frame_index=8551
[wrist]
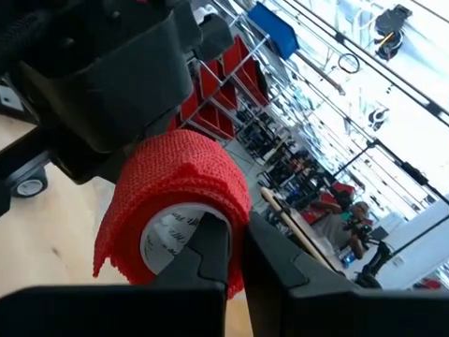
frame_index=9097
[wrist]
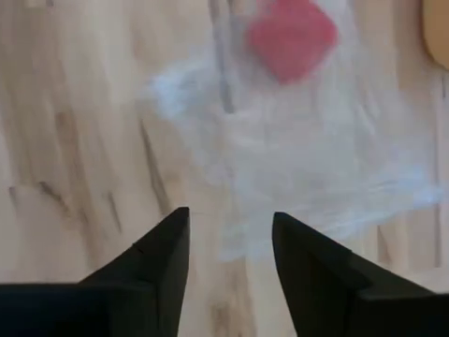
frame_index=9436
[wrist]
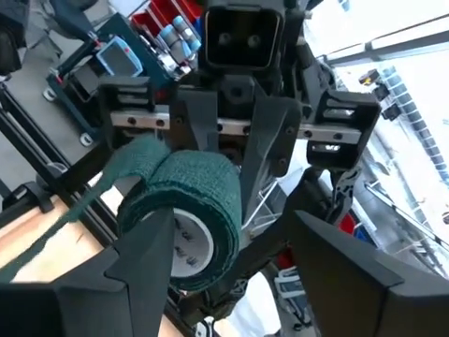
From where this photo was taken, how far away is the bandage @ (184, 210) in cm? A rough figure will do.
11
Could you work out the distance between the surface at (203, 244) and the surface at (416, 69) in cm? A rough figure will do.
425
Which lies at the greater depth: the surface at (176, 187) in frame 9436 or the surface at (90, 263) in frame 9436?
surface at (176, 187) in frame 9436
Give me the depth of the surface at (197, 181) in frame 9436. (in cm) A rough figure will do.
11
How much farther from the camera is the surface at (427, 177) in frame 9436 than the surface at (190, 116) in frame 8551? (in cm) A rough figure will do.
104
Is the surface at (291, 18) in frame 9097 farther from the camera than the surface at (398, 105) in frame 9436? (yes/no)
no
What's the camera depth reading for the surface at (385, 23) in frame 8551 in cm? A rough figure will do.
360
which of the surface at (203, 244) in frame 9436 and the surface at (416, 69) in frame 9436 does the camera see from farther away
surface at (416, 69) in frame 9436
